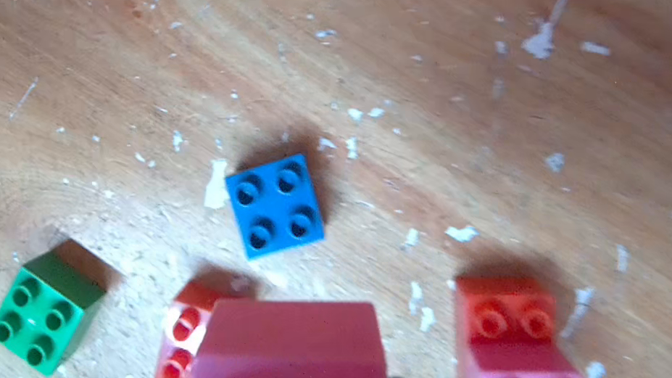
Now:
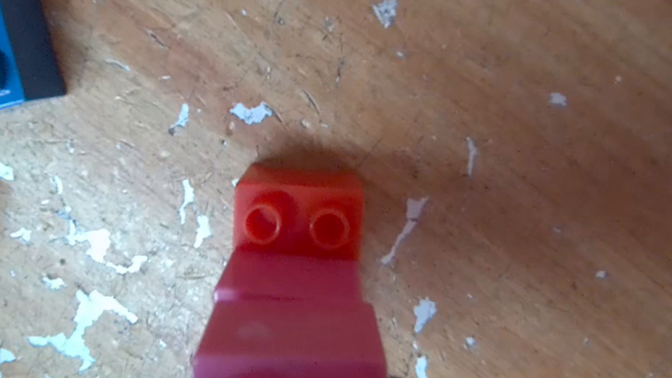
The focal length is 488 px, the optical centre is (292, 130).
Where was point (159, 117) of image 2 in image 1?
[394, 238]
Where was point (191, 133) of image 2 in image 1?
[417, 248]
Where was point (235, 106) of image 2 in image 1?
[449, 229]
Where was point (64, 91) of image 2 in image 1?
[327, 224]
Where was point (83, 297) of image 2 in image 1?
hidden
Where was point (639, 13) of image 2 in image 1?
out of view
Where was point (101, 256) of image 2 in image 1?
hidden
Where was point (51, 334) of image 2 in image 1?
out of view
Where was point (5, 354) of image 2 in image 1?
out of view
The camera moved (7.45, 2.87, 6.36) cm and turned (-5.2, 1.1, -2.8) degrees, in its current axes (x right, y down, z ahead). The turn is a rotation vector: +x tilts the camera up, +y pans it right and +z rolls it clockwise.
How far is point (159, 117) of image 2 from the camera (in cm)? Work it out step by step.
In image 1: (394, 238)
Lens distortion: small, but non-square pixels can throw off triangulation
Depth by eye ≈ 14.0 cm
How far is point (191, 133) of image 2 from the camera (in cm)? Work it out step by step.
In image 1: (417, 248)
Lens distortion: small, but non-square pixels can throw off triangulation
Depth by eye ≈ 14.0 cm
